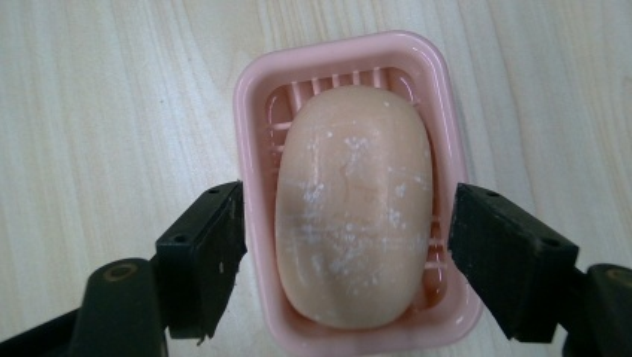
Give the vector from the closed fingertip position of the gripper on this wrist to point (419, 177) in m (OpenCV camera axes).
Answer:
(0.028, -0.007, 0.002)

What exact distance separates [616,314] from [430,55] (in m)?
0.098

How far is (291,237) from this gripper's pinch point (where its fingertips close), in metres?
0.023

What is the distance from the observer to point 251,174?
126 millimetres

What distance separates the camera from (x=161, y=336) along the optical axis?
49 mm

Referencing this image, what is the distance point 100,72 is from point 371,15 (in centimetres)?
14.2

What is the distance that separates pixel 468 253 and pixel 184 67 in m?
0.153

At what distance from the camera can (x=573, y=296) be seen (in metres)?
0.063

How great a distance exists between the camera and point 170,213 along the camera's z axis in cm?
16.3

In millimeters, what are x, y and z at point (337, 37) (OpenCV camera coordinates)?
(11, -68, 157)

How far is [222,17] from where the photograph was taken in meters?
0.163

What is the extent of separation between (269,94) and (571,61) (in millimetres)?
139

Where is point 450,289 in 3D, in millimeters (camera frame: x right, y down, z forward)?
(54, 44, 128)

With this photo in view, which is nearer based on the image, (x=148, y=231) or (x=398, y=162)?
(x=398, y=162)

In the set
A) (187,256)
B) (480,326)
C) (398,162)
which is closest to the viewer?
(187,256)

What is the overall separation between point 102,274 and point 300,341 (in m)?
0.083

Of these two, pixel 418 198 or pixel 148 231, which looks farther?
pixel 148 231

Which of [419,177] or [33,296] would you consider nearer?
[419,177]

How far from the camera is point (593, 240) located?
0.477 feet

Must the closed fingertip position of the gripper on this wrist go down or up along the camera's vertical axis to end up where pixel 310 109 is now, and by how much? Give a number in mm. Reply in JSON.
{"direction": "up", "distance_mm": 32}

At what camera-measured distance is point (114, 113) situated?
0.167 metres

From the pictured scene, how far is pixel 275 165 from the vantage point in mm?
130

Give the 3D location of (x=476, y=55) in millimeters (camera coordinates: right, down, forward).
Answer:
(76, -58, 152)

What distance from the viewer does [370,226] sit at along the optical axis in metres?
0.111

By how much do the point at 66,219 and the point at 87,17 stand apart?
0.351ft

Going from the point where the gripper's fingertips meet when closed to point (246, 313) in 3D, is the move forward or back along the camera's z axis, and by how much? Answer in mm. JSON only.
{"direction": "forward", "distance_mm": 46}

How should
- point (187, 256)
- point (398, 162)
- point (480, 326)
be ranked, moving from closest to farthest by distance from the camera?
point (187, 256) < point (398, 162) < point (480, 326)
